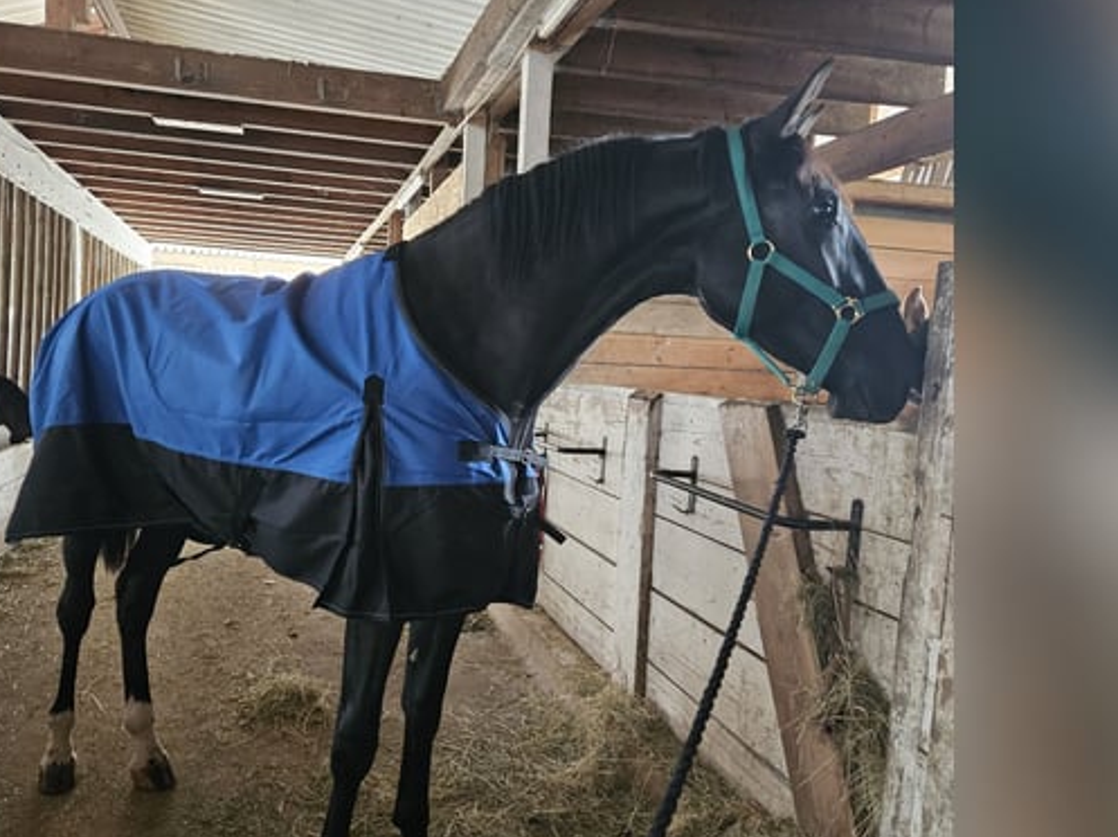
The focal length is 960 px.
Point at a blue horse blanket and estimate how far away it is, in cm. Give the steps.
Location: (282, 437)
Opposite edges: (39, 361), (538, 523)
Size in pixels = √((538 - 39)² + (523 - 361)²) = 525 px
True size ≈ 121.2 cm
Depth = focal length × true size / size in pixels = 960 × 121.2 / 525 = 221.6 cm
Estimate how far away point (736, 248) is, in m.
2.084
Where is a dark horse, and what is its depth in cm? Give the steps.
Location: (478, 347)
Opposite edges: (52, 705), (828, 178)
Size in pixels = √((828 - 52)² + (705 - 178)²) = 938 px
True size ≈ 209.6 cm
Depth = focal length × true size / size in pixels = 960 × 209.6 / 938 = 214.5 cm
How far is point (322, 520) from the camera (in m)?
2.092
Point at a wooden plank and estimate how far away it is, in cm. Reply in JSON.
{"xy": [925, 723], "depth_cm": 187.8}
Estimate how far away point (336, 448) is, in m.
2.090
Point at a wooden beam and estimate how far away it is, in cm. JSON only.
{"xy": [790, 642], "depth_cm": 238.0}
